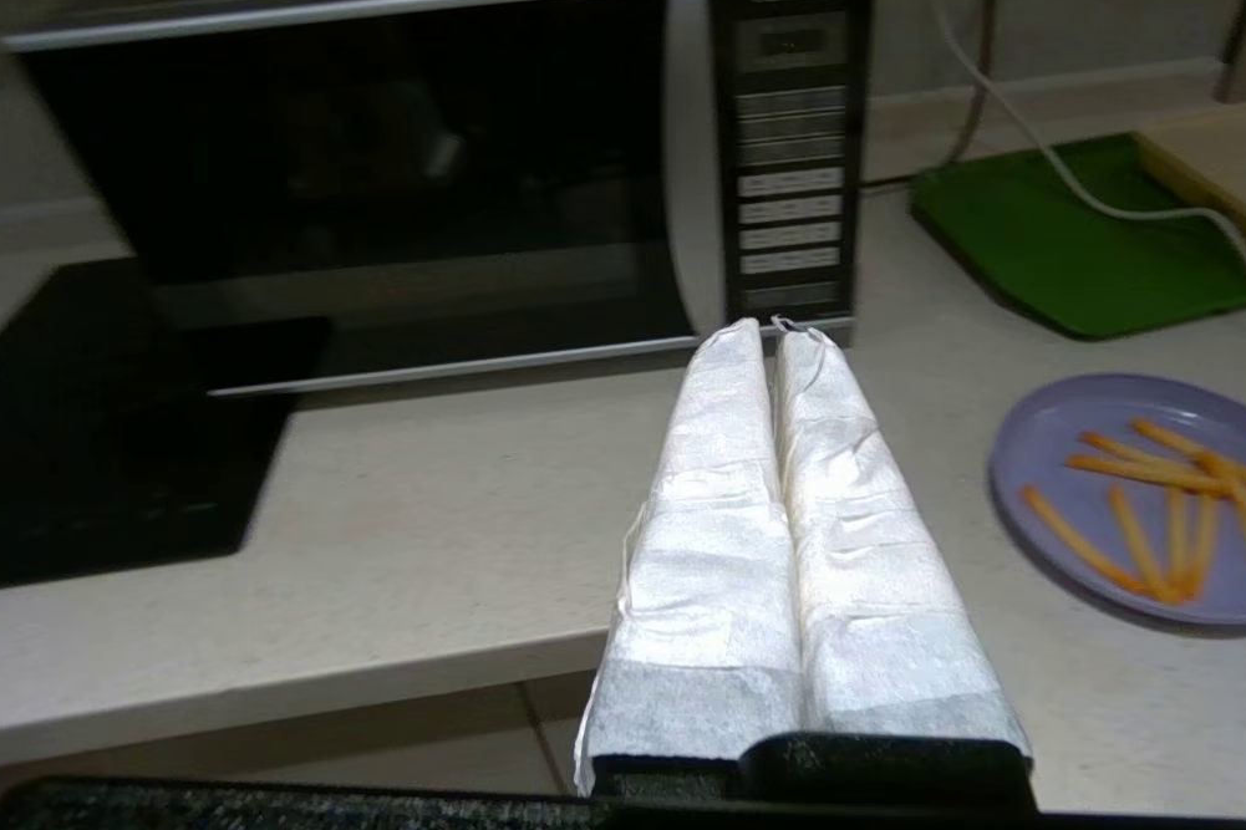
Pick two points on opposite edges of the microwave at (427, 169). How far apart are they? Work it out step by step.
Physical size ≈ 47.3 cm
Edges: (81, 169), (859, 169)
Size in the image = 859 - 81 = 778 px
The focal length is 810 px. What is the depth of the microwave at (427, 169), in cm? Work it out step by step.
Distance from the camera = focal length * physical size / size in the image = 810 * 47.3 / 778 = 49.2 cm
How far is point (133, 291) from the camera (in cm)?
75.5
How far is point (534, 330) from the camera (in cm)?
57.6
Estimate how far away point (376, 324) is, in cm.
56.0
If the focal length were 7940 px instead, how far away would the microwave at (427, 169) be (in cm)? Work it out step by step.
Distance from the camera = focal length * physical size / size in the image = 7940 * 47.3 / 778 = 482.7 cm
